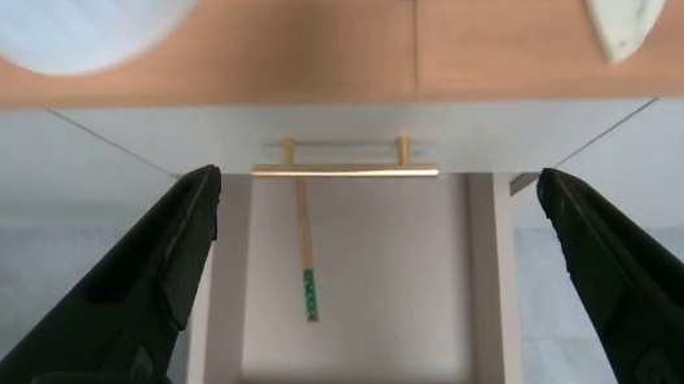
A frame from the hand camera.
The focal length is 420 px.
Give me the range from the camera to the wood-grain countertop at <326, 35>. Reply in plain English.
Its depth is about 10.1 inches.
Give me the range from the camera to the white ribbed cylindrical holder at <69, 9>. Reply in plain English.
Its depth is about 7.9 inches.
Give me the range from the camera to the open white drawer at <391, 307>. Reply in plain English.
Its depth is about 23.7 inches.
